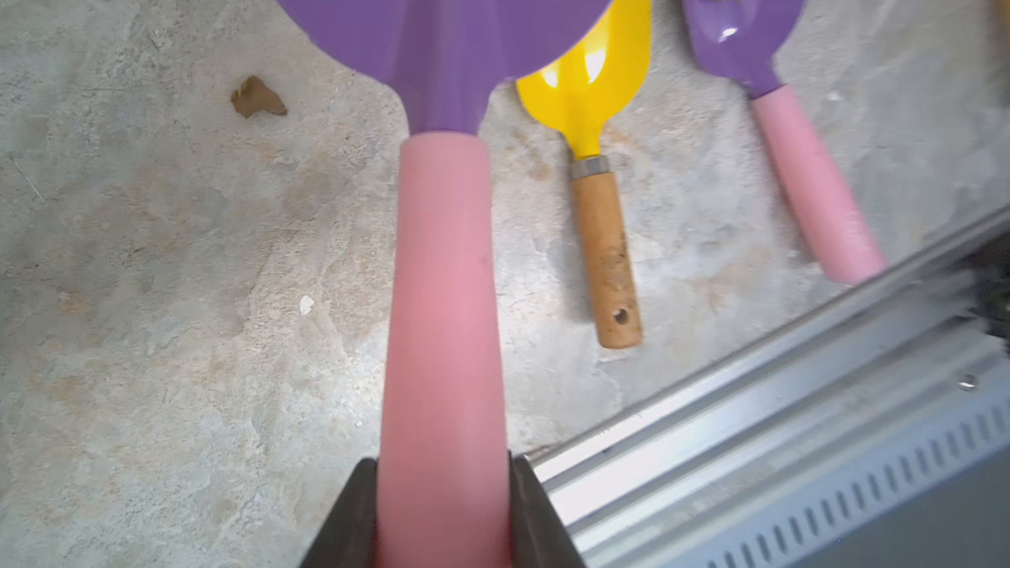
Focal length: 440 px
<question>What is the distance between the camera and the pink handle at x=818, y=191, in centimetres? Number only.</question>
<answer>22.3</answer>
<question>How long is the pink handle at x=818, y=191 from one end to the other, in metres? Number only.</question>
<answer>0.101</answer>
